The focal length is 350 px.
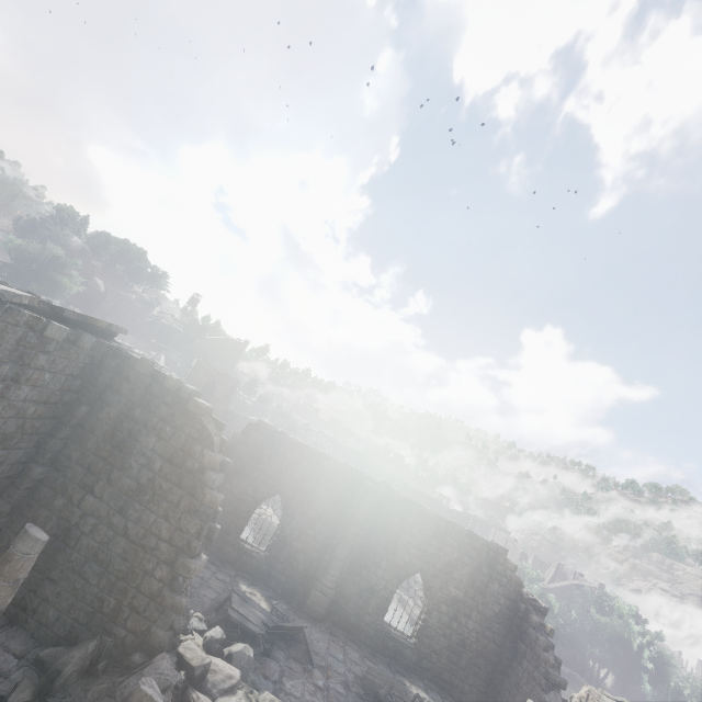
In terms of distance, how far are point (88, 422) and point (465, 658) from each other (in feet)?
64.0

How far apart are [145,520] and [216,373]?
122ft

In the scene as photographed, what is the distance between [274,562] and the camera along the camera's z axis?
700 inches

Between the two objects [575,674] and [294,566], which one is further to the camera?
[575,674]

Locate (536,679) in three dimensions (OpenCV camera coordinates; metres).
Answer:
(7.79, 13.76, 14.70)

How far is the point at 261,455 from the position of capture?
1911 centimetres

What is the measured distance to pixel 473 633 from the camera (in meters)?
17.2

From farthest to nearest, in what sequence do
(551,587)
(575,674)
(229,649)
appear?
(551,587)
(575,674)
(229,649)

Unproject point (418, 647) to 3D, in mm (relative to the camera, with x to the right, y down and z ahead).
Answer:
(3252, 14304, 16922)

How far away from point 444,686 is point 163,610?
15146 mm

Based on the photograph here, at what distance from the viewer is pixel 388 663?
16.3 metres

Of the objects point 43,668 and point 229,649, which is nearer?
point 43,668

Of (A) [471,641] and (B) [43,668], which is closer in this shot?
(B) [43,668]

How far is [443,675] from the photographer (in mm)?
16688

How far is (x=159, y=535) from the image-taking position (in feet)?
30.5

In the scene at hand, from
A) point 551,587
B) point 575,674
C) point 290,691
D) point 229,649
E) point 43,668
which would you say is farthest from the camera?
point 551,587

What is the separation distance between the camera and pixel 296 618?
15828 mm

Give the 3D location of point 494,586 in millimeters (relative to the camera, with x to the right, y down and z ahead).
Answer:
(7277, 11961, 17844)

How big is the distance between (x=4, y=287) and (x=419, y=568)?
1945 cm

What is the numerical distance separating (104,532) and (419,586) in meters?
48.7

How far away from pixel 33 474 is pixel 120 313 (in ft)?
247

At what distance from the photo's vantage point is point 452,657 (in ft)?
55.4

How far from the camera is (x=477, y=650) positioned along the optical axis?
55.9ft
